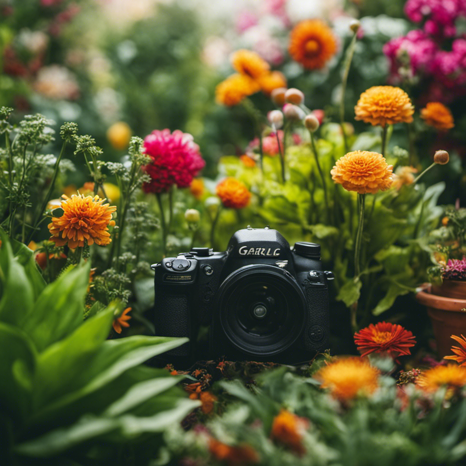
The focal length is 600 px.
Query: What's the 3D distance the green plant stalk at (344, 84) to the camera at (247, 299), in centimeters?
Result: 22.7 cm or so.
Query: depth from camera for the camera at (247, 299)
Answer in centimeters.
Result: 52.0 cm or so.
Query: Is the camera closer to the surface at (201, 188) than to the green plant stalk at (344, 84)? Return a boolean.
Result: false
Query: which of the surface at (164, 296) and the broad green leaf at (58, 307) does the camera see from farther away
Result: It would be the surface at (164, 296).
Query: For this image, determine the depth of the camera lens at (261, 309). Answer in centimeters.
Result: 51.9 cm.
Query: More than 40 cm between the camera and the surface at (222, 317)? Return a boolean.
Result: true
